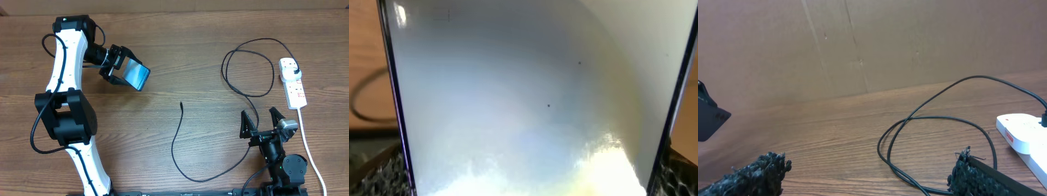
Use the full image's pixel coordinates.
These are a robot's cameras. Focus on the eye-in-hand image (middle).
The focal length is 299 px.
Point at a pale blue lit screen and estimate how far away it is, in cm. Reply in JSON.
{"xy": [545, 54], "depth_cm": 7.0}
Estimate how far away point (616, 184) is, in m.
0.084
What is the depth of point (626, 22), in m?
0.066
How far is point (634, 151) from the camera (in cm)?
8.0
